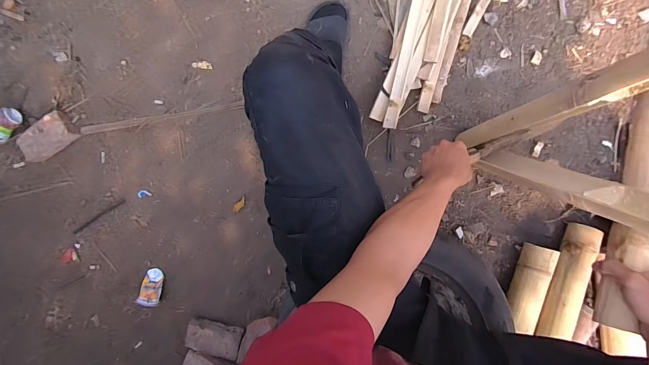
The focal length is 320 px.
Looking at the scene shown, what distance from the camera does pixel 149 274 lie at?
0.95m

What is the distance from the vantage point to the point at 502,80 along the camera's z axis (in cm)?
84.2

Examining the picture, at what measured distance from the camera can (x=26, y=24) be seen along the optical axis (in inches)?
37.80

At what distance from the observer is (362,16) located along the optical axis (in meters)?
0.85

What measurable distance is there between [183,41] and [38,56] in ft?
1.47

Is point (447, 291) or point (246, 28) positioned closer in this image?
point (447, 291)

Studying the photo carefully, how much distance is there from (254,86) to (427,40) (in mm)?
588

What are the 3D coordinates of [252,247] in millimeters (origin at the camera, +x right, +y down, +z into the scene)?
(-210, 189, 937)

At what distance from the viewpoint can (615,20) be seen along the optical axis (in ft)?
2.62

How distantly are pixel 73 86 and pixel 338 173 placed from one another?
978mm

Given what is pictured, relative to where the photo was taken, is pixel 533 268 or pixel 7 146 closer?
pixel 533 268

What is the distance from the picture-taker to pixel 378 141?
87.9 cm

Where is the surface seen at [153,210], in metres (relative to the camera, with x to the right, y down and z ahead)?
(-0.505, 0.084, 0.951)

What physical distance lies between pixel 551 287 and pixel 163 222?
3.524 ft

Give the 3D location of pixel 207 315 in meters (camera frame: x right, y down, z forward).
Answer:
(-0.345, 0.393, 0.948)

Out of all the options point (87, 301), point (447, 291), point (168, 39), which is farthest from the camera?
point (87, 301)

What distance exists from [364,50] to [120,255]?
940 millimetres

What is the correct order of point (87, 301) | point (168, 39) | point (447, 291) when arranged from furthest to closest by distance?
point (87, 301) → point (168, 39) → point (447, 291)

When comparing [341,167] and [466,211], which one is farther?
[466,211]

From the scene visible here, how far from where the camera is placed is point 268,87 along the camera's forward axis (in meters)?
0.36

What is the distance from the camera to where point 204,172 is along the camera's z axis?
920 millimetres

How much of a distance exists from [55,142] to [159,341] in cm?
66.3

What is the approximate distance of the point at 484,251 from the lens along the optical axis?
0.88 m
